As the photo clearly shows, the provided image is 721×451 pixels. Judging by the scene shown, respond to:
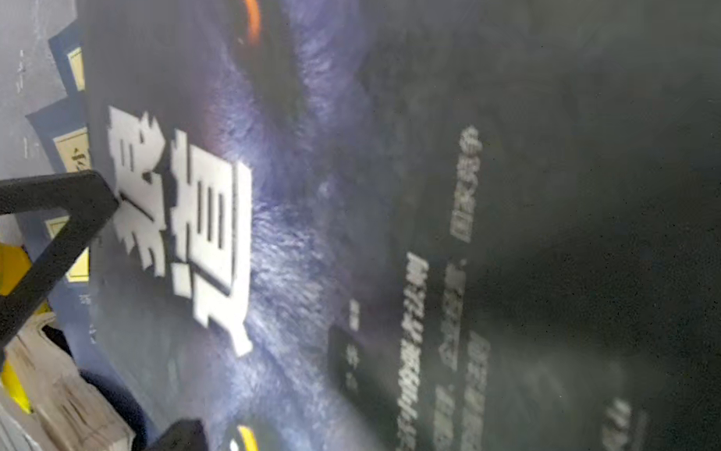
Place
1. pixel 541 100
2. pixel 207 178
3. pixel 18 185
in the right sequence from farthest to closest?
pixel 18 185 → pixel 207 178 → pixel 541 100

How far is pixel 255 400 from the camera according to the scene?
0.456 feet

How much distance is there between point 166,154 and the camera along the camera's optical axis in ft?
0.492

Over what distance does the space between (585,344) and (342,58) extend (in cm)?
5.4

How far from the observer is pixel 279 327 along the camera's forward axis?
0.122 metres

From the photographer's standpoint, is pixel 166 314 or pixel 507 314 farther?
pixel 166 314

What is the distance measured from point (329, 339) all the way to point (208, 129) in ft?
0.182

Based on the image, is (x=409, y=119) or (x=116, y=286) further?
(x=116, y=286)

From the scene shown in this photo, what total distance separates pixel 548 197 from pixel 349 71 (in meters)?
0.039

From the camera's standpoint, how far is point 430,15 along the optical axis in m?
0.069

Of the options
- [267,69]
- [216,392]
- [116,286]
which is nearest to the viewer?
[267,69]

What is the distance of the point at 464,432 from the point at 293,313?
0.148 feet

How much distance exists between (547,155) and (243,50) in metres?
0.070

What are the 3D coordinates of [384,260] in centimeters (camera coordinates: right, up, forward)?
(0.4, -0.5, 9.0)

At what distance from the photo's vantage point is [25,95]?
432 millimetres

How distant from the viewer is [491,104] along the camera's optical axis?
66 mm

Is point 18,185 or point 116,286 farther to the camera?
point 116,286

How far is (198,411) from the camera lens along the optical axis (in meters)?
0.170

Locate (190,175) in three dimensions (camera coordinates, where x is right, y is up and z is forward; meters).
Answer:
(-0.043, 0.013, 0.141)

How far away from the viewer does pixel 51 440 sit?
28.0cm

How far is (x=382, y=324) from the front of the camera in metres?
0.095

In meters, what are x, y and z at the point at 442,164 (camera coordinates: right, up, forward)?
(0.012, 0.009, 0.075)

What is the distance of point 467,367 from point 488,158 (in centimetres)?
3.1
